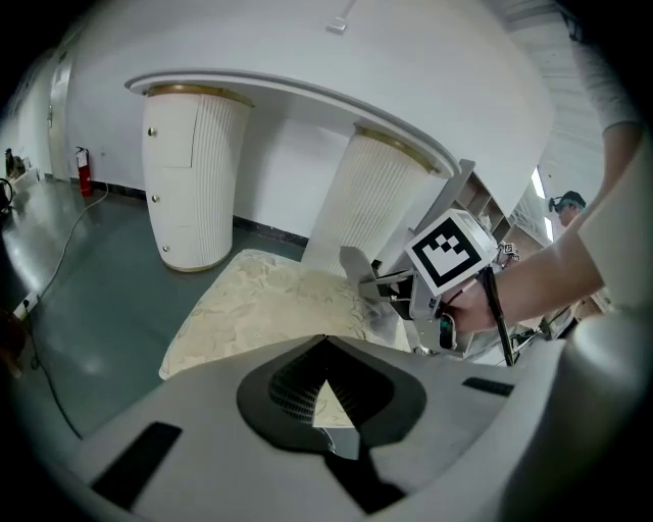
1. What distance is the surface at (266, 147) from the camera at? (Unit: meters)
0.701
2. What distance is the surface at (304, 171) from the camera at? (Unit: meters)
0.802
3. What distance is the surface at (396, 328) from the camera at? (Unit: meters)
0.248
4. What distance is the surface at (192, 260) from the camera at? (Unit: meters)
0.572
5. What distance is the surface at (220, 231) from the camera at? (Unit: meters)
0.625
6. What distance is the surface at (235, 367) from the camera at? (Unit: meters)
0.062
